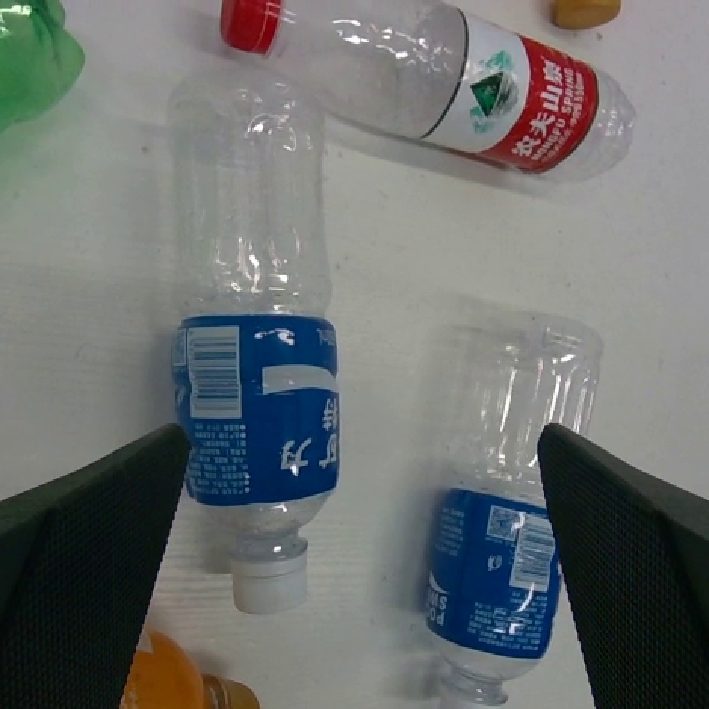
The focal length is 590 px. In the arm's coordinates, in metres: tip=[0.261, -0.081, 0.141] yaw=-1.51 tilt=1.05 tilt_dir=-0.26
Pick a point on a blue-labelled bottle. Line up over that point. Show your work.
Blue-labelled bottle: at (254, 348)
Spot straight below the gripper: (265, 457)
Gap right in the picture ~ -0.006 m
Gap up in the picture ~ 0.038 m
Picture right, in the arm's axes = (cos(yaw), sin(yaw)) = (cos(-1.51), sin(-1.51)) = (0.061, -0.998)
Picture up, in the arm's axes = (-sin(yaw), cos(yaw)) = (0.998, 0.061)
Move = gap right * picture right + gap up * picture up = -0.006 * (0.061, -0.998) + 0.038 * (0.998, 0.061) = (0.038, 0.008) m
Target = tip + move = (0.261, -0.081) + (0.038, 0.008) = (0.299, -0.073) m
Distance to move = sqrt(0.038**2 + 0.008**2) = 0.039 m
Lined up before moving (within 0.02 m)? 0.039 >= 0.02, so no
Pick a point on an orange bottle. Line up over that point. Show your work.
Orange bottle: at (168, 694)
Spot straight below the gripper: (265, 457)
Gap right in the picture ~ -0.029 m
Gap up in the picture ~ -0.079 m
Picture right, in the arm's axes = (cos(yaw), sin(yaw)) = (cos(-1.51), sin(-1.51)) = (0.061, -0.998)
Picture up, in the arm's axes = (-sin(yaw), cos(yaw)) = (0.998, 0.061)
Move = gap right * picture right + gap up * picture up = -0.029 * (0.061, -0.998) + (-0.079) * (0.998, 0.061) = (-0.081, 0.024) m
Target = tip + move = (0.261, -0.081) + (-0.081, 0.024) = (0.180, -0.057) m
Distance to move = sqrt((-0.081)**2 + 0.024**2) = 0.084 m
Lined up before moving (within 0.02 m)? 0.084 >= 0.02, so no
